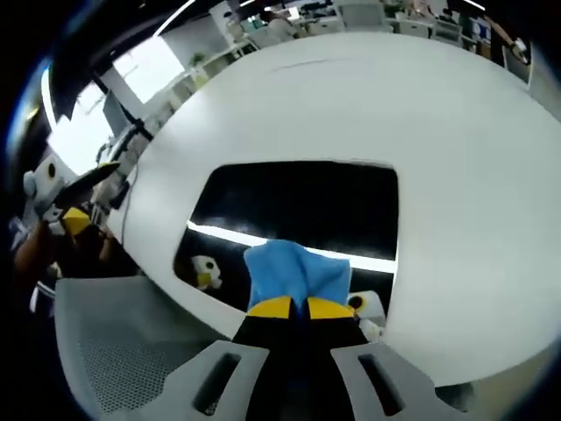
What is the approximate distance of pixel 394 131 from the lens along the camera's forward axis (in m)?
0.177

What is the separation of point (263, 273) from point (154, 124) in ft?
16.285

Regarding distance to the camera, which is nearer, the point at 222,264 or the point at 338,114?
the point at 222,264

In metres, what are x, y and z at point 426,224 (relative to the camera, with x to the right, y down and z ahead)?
(0.114, 0.009, 0.122)

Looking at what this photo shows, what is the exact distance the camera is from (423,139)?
6.26 inches

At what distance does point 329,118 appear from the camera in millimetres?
221

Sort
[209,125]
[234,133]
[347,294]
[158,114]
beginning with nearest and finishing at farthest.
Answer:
[347,294], [234,133], [209,125], [158,114]

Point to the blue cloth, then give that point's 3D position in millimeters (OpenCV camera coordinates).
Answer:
(294, 270), at (3, 35, 113)

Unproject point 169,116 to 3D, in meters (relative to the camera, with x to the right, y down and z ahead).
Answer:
(-2.975, -2.453, 3.414)

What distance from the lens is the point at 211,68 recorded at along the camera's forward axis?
2817 millimetres

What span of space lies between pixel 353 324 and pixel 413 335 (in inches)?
2.70

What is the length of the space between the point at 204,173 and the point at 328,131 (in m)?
0.187

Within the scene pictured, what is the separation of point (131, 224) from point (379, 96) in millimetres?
539

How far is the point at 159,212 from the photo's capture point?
260 millimetres

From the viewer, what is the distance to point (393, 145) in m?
0.169

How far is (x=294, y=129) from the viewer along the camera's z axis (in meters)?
0.232

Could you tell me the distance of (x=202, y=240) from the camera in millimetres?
189

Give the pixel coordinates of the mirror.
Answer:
(298, 206)

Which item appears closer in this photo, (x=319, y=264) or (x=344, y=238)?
(x=319, y=264)

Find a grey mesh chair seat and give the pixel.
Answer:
(114,351)
